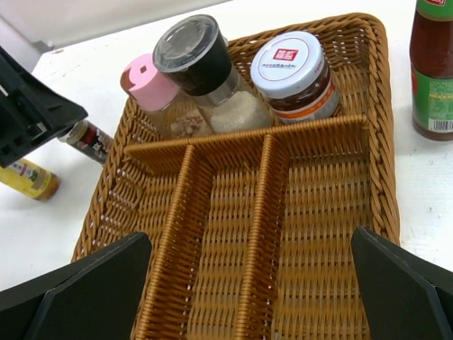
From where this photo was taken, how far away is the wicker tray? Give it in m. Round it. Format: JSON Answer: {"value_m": 0.26}
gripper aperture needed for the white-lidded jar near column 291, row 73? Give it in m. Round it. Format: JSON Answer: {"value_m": 0.06}
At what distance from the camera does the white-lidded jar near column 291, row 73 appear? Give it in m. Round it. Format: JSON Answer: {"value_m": 0.28}
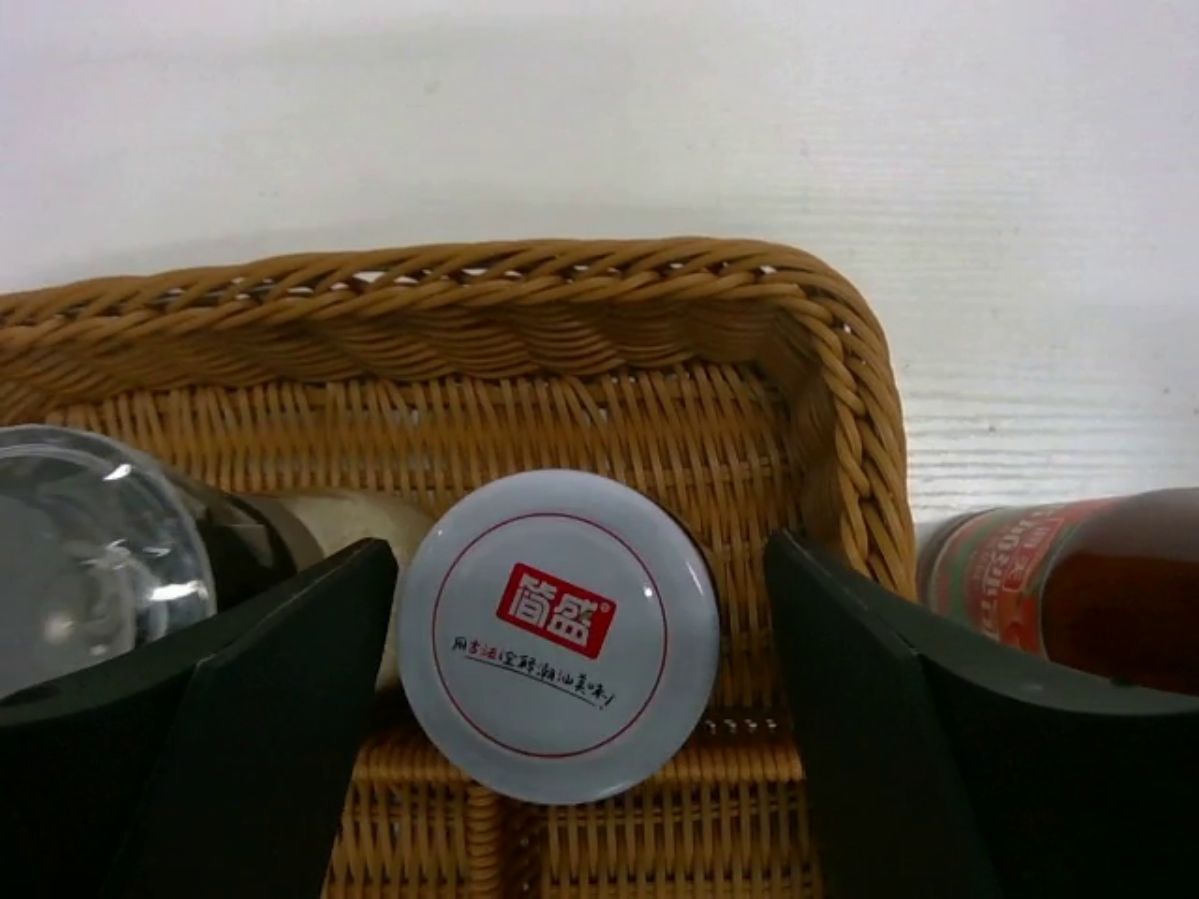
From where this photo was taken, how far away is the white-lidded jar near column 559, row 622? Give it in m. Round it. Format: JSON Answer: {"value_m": 0.14}
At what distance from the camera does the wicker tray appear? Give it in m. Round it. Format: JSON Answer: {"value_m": 0.23}
